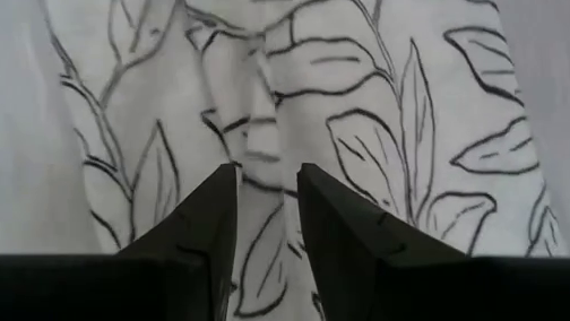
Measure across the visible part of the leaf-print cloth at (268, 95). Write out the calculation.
True size ≈ 16.8 cm
Edge pixels: (80, 139), (505, 40)
Apparent size = sqrt((505 - 80)^2 + (139 - 40)^2) = 436 px
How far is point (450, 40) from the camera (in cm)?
14.2
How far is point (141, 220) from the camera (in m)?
0.12
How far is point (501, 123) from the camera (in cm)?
14.5
